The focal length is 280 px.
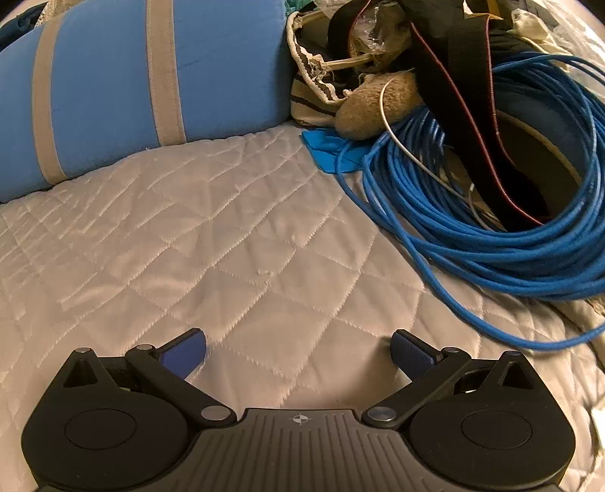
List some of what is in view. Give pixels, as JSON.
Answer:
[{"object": "blue cable coil", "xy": [491, 227]}]

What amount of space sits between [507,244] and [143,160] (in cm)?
38.4

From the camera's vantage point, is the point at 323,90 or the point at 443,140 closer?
the point at 443,140

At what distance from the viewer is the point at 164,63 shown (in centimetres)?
26.7

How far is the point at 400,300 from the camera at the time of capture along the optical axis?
0.165m

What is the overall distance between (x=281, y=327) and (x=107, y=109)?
369 millimetres

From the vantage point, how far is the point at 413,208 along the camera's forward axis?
0.690 feet

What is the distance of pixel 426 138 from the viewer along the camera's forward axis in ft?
0.792

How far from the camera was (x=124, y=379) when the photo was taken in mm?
75

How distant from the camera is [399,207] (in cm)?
22.4

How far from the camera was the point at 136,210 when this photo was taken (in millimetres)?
227

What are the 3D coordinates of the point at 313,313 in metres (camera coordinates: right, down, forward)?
(0.006, 0.027, 0.157)

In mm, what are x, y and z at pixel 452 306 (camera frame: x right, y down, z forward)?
(93, 26, 158)

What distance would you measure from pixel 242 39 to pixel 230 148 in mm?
161

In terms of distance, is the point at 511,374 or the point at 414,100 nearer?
the point at 511,374

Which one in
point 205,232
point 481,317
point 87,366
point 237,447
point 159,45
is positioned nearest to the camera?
point 237,447

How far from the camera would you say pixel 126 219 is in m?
0.220

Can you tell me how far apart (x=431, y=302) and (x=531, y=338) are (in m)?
0.077
